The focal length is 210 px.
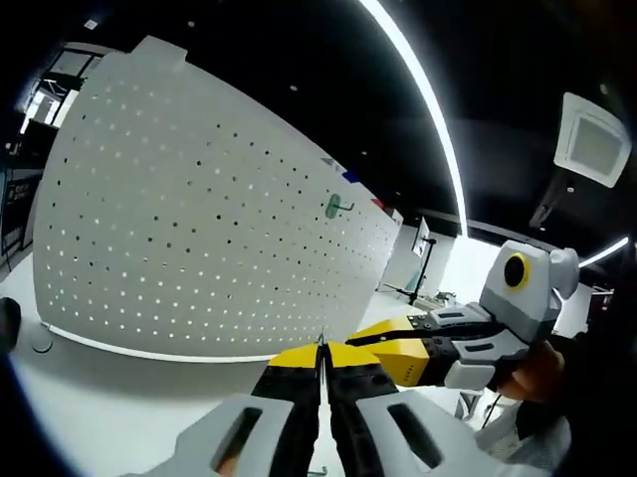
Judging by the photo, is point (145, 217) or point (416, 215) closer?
point (145, 217)

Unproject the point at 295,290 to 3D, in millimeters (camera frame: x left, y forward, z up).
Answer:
(45, 360, -79)

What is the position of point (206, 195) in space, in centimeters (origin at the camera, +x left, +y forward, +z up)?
(13.7, 22.3, 6.0)

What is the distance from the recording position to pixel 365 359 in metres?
0.082

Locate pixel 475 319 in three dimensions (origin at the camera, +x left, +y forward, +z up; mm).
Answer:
(-124, 128, -60)

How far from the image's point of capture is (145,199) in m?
0.172

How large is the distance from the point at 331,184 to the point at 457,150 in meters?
3.023

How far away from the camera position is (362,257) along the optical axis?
47.4 centimetres

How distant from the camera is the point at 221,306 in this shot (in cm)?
27.2

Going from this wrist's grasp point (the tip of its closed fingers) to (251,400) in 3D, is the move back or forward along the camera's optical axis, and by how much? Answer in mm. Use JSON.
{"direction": "back", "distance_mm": 72}

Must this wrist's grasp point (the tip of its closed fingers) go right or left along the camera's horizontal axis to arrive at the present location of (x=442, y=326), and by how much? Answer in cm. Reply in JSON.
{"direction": "right", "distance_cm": 9.2}

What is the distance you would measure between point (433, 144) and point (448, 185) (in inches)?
47.70

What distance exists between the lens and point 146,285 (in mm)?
191

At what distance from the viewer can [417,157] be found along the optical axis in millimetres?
2952

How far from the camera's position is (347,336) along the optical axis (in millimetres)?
538

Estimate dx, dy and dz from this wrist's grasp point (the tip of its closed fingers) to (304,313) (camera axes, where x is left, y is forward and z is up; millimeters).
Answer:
(30, 268, -82)

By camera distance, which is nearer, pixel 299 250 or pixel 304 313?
pixel 299 250

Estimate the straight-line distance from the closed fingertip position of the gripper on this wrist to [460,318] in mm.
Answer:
114

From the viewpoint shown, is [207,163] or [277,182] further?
[277,182]

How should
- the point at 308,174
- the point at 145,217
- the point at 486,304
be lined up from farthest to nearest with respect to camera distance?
the point at 308,174
the point at 145,217
the point at 486,304

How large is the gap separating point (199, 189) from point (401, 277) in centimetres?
532.4

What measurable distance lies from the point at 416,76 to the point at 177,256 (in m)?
1.966

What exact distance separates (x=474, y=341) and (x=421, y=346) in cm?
4.4

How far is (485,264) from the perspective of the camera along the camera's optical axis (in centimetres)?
423.9

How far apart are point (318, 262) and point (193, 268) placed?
0.217 m

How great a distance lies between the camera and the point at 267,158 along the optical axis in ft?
0.859

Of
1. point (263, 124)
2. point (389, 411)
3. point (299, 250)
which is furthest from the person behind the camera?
point (299, 250)
